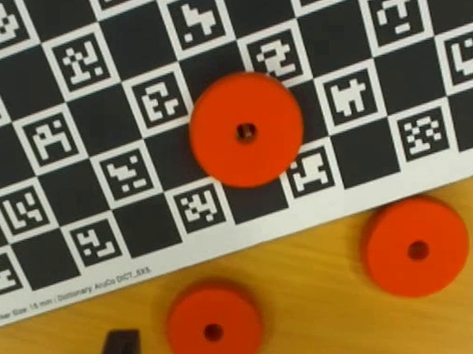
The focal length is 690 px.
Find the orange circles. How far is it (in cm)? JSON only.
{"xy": [214, 349], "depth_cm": 25.8}
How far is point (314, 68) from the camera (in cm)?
22.5
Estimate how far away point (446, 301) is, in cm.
25.9
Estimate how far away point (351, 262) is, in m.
0.256
